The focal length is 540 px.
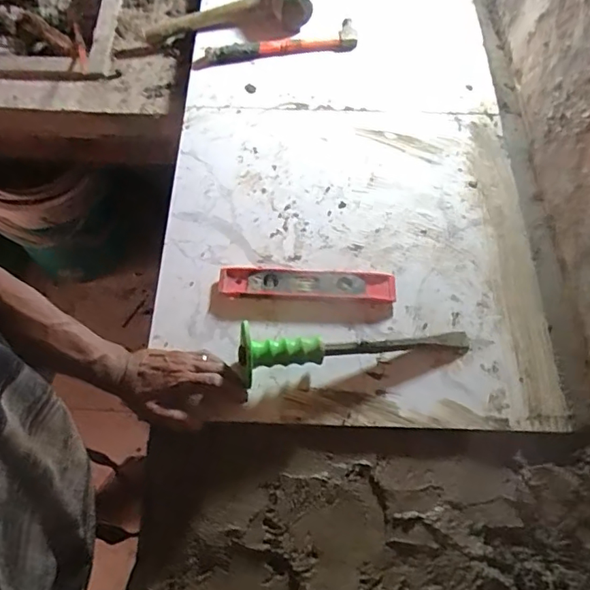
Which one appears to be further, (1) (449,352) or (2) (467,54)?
(2) (467,54)

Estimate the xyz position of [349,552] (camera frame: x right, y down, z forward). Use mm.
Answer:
(58, 273, 575)

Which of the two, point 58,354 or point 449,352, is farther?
point 449,352

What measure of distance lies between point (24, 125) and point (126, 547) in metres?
0.904

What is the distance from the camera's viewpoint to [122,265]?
158.7 centimetres

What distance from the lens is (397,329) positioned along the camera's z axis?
68.4cm

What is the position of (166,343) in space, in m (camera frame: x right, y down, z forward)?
(-0.159, 0.060, 0.660)

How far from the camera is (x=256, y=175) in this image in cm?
79.5

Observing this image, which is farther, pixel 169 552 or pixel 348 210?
pixel 348 210

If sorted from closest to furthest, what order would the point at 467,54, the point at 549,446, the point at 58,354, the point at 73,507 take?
the point at 73,507, the point at 58,354, the point at 549,446, the point at 467,54

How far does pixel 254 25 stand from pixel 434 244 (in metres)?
0.514

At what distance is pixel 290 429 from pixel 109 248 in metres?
1.149

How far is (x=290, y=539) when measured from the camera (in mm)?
576

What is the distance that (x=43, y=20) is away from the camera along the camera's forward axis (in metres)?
1.012

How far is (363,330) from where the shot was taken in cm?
67.8

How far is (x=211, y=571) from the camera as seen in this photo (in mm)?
562

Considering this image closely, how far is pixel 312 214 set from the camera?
0.760m

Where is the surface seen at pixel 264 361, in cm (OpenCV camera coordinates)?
(-3.5, 7.5, 61.6)

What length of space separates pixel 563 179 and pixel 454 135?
17.8 cm

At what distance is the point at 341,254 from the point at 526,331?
0.256 metres

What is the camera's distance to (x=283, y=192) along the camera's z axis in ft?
2.550

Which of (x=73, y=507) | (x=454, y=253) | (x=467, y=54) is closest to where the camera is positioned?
(x=73, y=507)

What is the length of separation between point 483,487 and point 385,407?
0.449ft
